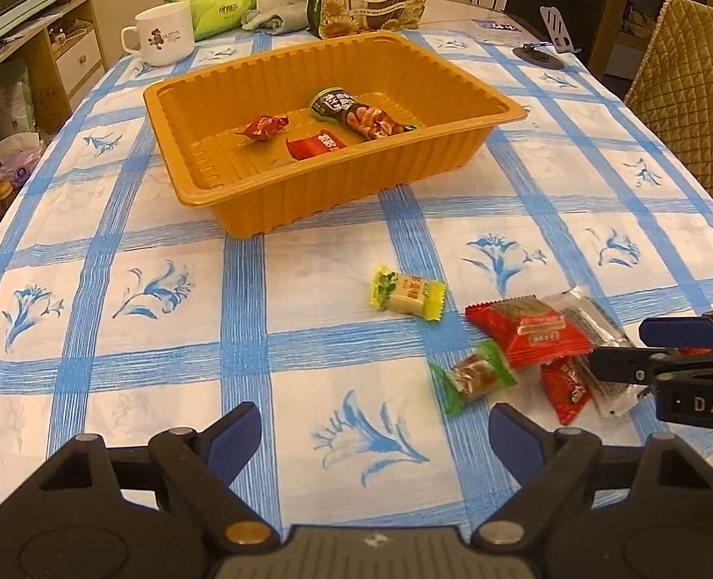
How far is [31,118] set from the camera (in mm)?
885

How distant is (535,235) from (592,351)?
0.13m

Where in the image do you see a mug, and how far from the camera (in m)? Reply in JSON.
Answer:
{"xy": [160, 33], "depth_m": 0.480}

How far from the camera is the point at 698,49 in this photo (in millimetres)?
611

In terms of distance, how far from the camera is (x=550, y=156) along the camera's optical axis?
1.281 ft

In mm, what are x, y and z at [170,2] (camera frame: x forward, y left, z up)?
(559, 316, 484)

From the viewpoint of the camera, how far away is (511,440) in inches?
4.40

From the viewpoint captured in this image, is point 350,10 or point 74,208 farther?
point 350,10

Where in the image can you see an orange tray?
(212, 187)

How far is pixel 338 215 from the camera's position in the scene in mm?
320

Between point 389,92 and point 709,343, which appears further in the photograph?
point 389,92

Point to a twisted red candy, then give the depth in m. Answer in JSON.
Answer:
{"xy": [264, 128], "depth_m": 0.368}

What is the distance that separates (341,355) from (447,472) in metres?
0.09

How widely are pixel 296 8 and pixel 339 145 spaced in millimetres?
423

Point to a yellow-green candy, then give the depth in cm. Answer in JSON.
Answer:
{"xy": [408, 295], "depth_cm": 26.0}

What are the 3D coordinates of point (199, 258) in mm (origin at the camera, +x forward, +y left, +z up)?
(291, 111, 22)

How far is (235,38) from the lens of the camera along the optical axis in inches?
23.08

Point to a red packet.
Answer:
[316, 144]

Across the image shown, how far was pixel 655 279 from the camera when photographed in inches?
11.53

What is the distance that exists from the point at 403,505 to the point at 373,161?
0.22 m

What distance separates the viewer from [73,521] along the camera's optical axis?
2.10 inches

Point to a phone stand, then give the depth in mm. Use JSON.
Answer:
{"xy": [559, 40], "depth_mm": 535}

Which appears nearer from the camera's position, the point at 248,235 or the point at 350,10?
the point at 248,235
